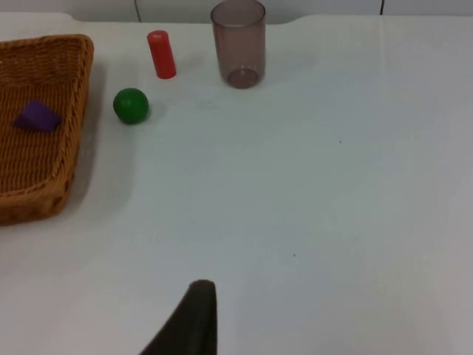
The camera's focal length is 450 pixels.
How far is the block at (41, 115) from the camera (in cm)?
56.2
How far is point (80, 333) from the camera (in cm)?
40.7
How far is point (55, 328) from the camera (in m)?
0.41
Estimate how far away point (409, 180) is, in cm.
49.6
